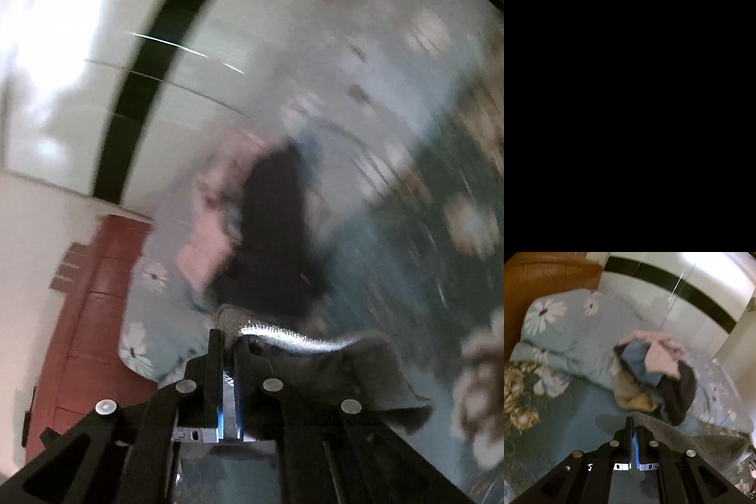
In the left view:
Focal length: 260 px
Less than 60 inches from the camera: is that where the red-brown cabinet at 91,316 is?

yes

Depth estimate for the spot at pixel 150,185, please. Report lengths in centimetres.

about 175.6 centimetres

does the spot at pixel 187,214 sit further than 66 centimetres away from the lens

yes

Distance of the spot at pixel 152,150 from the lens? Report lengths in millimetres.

about 1579 millimetres

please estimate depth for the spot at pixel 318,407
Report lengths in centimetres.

about 6.5 centimetres

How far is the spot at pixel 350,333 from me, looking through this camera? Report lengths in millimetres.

about 368 millimetres

